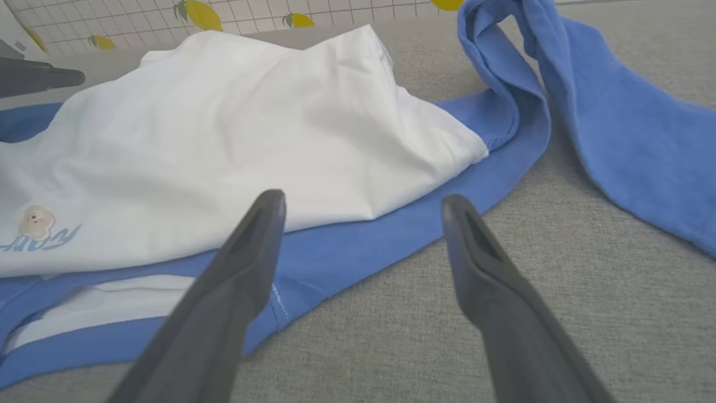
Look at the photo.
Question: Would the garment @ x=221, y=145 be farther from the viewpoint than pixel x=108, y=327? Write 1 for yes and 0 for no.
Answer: 1

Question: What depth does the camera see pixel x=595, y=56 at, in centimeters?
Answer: about 24.2 cm

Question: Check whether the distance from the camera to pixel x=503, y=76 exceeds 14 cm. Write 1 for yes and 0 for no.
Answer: 1

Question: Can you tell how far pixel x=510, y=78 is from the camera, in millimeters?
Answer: about 223 mm

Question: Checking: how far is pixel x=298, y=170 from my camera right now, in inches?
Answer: about 9.0 in

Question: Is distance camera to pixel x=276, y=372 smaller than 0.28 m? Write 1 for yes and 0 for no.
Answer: 1

